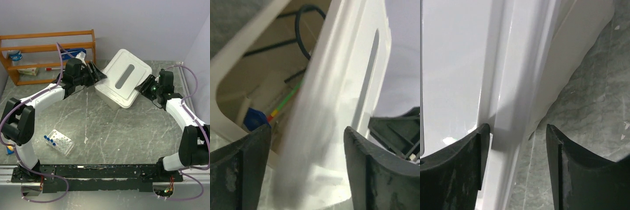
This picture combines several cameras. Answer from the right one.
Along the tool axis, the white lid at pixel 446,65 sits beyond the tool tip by 3.6 centimetres.
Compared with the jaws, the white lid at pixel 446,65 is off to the left.
